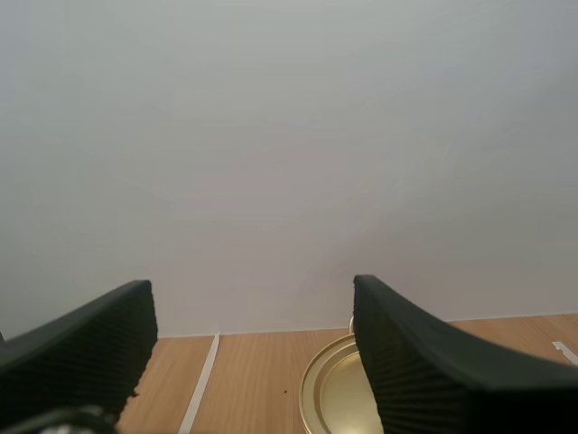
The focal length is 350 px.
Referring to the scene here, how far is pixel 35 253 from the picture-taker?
0.483m

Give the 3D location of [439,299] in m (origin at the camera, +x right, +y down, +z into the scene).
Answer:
(0.203, 0.118, 0.493)

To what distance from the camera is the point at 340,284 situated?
19.26 inches

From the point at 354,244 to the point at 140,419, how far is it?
1.058ft

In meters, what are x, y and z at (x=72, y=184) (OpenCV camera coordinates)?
(-0.286, -0.040, 0.447)

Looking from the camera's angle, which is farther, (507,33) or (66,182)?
(66,182)

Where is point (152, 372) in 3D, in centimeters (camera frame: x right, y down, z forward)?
(-18.6, 20.3, 45.2)

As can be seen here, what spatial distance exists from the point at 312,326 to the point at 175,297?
20.2 cm

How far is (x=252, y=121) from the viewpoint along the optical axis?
41.7 centimetres

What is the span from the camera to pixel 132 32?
0.384 meters

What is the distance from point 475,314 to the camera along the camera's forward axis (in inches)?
19.62

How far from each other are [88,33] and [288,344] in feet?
1.474

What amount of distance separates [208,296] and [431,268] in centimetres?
31.4

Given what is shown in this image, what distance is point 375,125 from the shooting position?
41.7 cm

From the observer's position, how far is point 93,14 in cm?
37.8

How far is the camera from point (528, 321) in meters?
0.486

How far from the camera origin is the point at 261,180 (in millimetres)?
443

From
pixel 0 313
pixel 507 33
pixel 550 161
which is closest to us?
pixel 507 33

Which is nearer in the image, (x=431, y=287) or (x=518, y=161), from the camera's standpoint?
(x=518, y=161)

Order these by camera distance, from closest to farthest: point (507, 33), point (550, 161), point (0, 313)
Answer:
point (507, 33) < point (550, 161) < point (0, 313)

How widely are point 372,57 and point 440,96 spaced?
91 millimetres

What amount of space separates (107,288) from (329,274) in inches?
12.53

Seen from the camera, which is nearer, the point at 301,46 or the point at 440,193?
the point at 301,46
